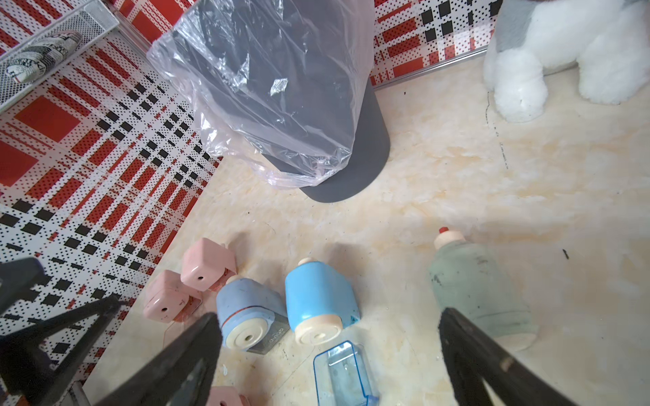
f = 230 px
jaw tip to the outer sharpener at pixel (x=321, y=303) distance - 13.8 cm.
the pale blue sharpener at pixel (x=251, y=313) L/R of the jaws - Left.
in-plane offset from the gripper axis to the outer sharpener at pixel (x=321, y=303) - Left: 0.7 cm, then down: 9.9 cm.
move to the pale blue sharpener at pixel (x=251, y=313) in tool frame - Left: 9.1 cm, then down: 14.4 cm, then forward: 12.0 cm.
